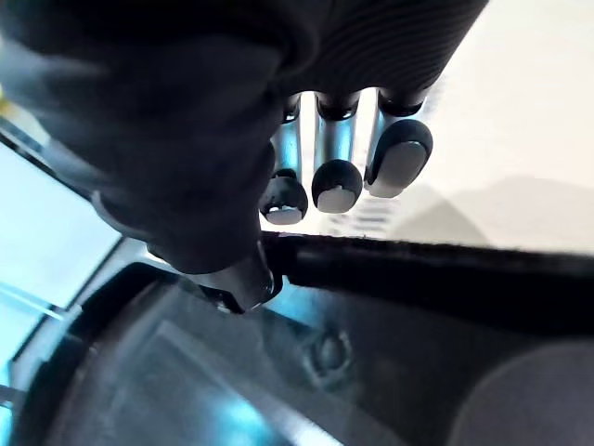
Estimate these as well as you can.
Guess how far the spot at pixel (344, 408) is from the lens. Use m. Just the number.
0.093
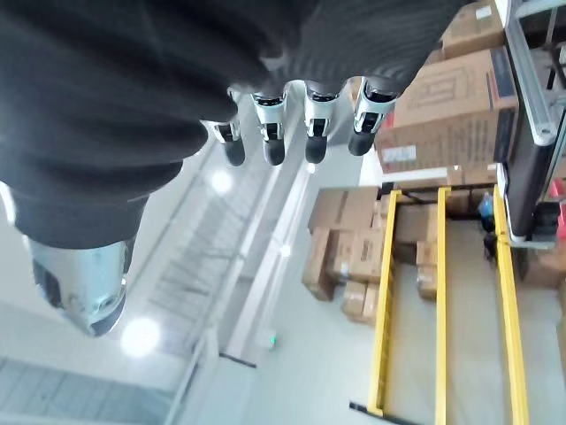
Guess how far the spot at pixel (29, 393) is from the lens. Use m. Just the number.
1.842
